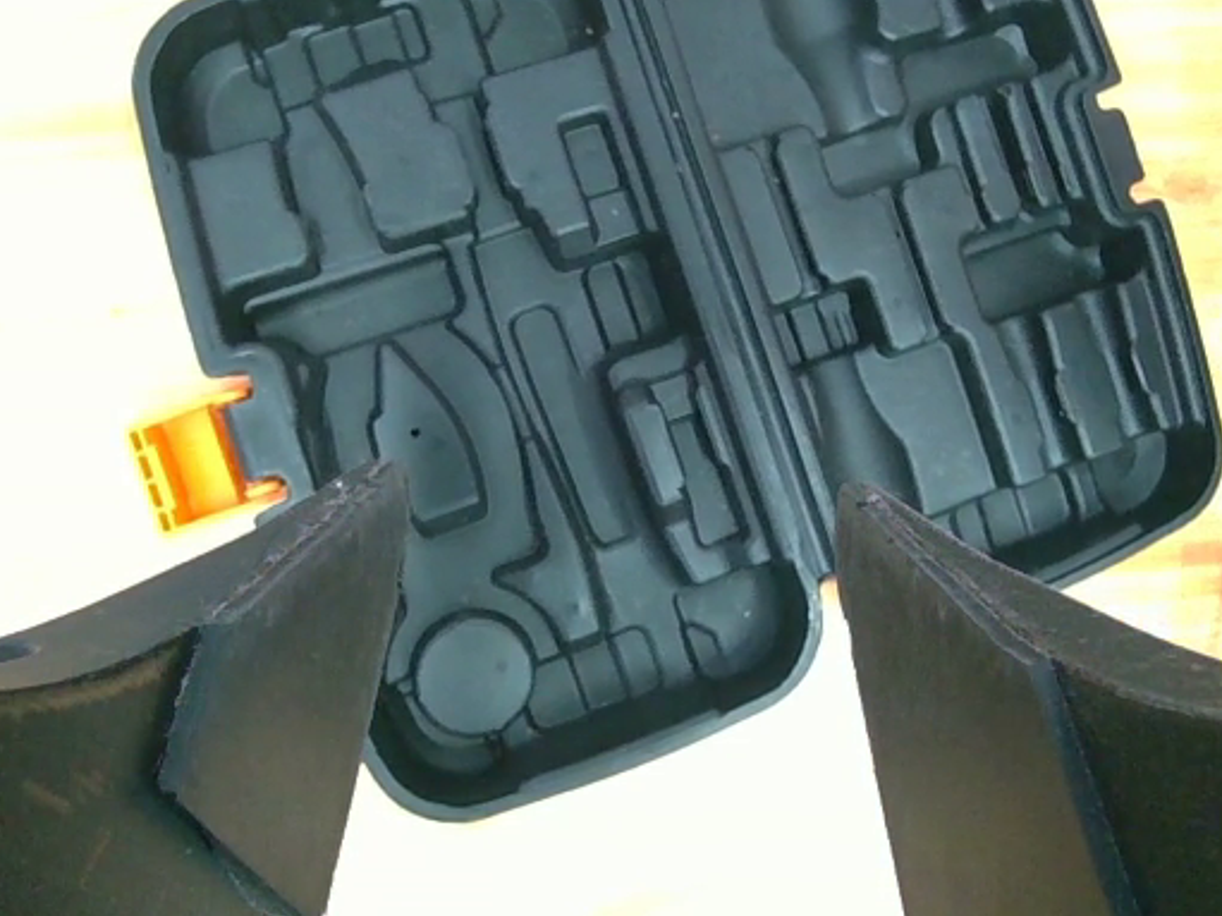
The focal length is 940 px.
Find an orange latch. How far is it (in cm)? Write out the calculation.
Position in the image: (185, 453)
Opposite edges: (187, 407), (223, 513)
Apparent span = sqrt((223 - 187)**2 + (513 - 407)**2) = 112 px
True span ~ 3.5 cm
Depth = focal length * true span / apparent span = 940 * 3.5 / 112 = 29.4 cm
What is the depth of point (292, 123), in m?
0.286
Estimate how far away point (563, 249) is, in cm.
28.7
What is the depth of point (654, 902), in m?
0.306
